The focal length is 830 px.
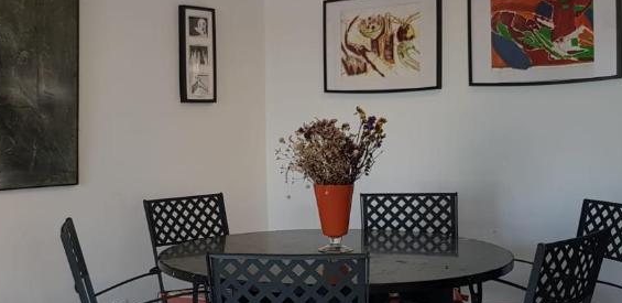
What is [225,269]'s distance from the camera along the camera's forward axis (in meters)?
2.75

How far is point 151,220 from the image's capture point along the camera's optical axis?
170 inches

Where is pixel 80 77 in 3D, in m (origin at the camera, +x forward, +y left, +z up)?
(4.39, 1.23, 0.39)

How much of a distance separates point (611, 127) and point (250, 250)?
206 cm

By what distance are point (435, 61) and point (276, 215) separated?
1.51 m

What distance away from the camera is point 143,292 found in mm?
4795

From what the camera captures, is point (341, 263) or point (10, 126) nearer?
point (341, 263)

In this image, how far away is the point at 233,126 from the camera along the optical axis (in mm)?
5361

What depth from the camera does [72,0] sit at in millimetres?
4276

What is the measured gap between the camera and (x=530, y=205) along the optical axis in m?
4.59

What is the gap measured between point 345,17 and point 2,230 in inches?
95.6

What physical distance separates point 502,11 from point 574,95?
59cm

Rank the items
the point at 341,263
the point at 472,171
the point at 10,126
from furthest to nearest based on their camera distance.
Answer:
the point at 472,171 > the point at 10,126 > the point at 341,263

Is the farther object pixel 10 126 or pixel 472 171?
pixel 472 171

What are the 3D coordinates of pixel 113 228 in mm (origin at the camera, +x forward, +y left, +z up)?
(4588, 1099, -430)

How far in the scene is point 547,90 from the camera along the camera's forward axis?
14.8ft

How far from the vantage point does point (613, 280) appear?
14.3 feet

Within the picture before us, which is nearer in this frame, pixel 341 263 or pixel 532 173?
pixel 341 263

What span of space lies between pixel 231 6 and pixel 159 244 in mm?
1740

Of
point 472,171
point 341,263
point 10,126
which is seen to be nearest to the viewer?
point 341,263

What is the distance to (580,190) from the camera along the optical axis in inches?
175

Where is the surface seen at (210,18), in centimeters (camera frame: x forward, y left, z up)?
(512, 62, 82)

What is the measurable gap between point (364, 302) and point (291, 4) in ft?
10.2
